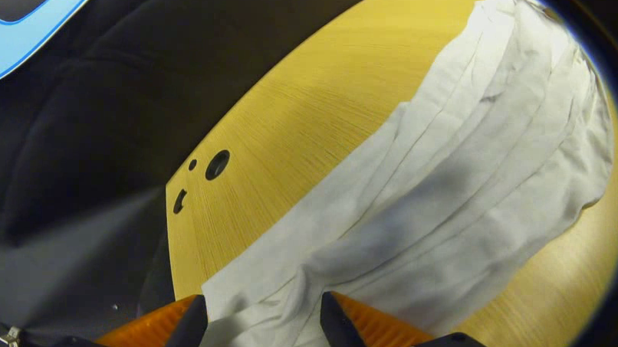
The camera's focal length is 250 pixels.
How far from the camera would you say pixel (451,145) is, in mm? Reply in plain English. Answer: Depth: 147 millimeters.
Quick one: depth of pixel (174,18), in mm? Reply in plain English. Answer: Roughly 273 millimeters.
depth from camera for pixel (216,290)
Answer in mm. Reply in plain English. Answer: Estimated at 189 millimeters.
